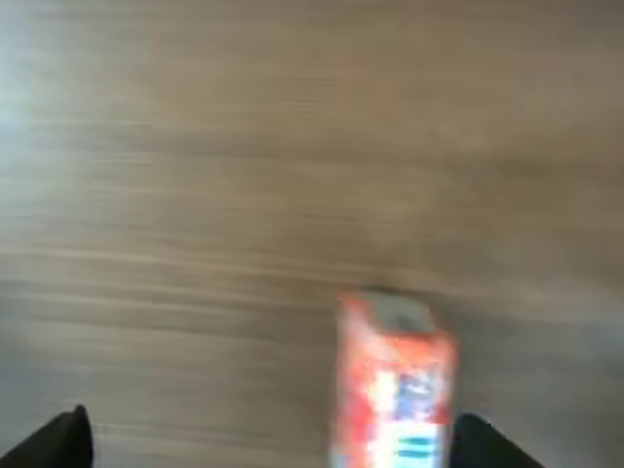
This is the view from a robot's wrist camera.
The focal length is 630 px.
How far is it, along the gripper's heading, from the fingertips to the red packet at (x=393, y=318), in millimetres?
About 90 mm.
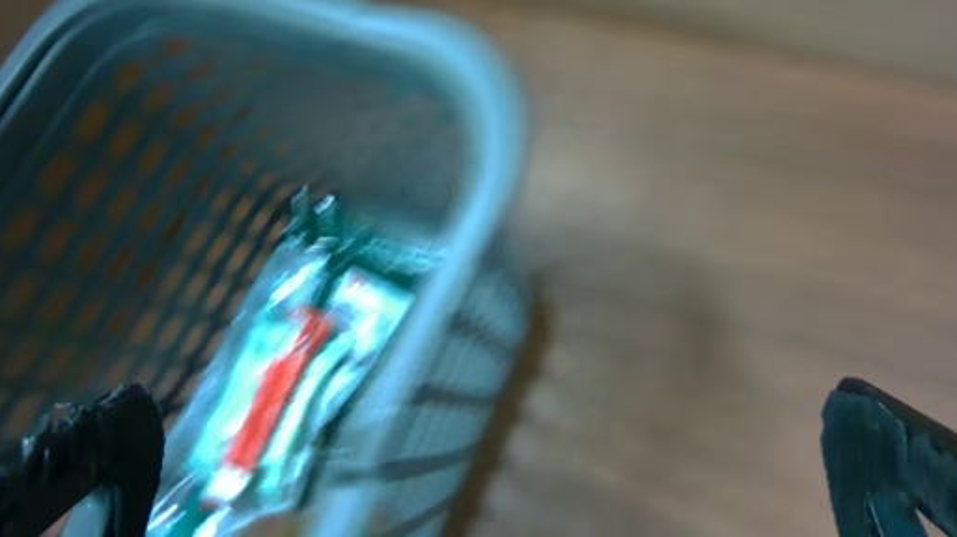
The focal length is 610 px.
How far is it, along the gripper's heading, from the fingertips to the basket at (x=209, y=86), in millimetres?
About 329 mm.
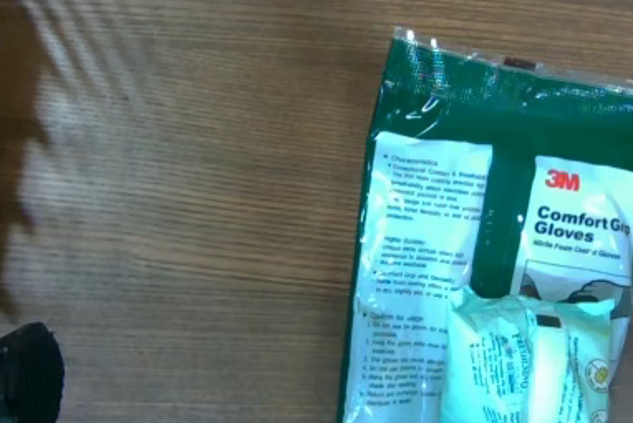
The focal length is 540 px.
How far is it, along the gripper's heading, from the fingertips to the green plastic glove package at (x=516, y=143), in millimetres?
About 144 mm.
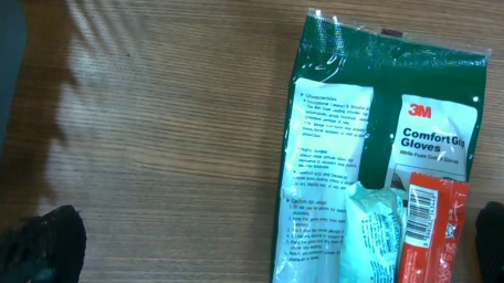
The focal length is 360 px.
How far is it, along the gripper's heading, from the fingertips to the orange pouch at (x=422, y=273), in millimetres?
About 64 mm.
